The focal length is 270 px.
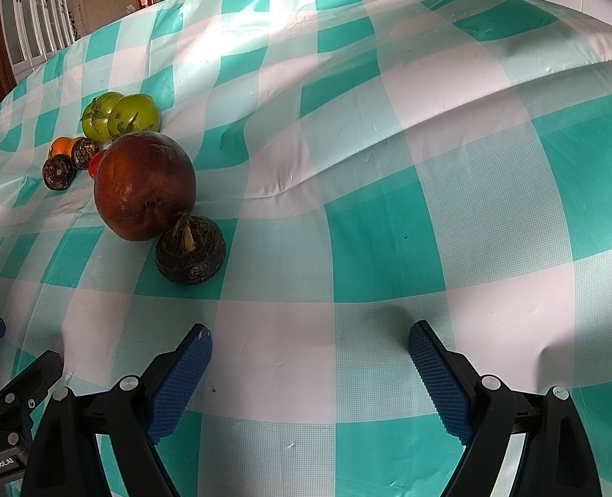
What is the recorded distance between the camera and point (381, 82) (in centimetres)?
11.3

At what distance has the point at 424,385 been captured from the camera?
0.308 ft

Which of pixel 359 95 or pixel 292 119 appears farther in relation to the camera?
pixel 292 119

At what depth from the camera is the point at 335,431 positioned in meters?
0.09

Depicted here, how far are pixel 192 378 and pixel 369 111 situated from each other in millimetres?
136

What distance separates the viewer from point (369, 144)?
0.379ft

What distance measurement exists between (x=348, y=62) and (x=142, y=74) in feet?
0.79

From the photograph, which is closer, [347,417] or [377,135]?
[347,417]

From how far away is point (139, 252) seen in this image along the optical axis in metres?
0.15

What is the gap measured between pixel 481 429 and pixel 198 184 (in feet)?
0.65

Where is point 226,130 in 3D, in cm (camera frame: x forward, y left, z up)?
(19.6, 6.3, 9.3)

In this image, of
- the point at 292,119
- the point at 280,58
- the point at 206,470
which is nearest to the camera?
the point at 206,470

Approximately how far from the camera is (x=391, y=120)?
10.8 centimetres

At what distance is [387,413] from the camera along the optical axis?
0.09 meters

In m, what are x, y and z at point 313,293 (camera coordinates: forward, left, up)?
(0.124, -0.003, -0.020)

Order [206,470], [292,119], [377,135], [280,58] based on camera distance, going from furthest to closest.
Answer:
1. [280,58]
2. [292,119]
3. [377,135]
4. [206,470]

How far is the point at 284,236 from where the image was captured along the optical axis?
0.14 m

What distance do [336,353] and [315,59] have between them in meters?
0.19

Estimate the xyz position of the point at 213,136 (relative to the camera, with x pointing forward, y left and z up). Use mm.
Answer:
(200, 75, 91)

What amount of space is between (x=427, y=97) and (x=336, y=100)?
0.05 m

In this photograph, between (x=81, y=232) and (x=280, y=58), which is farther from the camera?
(x=280, y=58)

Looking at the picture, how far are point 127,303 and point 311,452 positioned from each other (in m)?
0.12

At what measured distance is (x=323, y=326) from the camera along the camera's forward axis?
114 millimetres
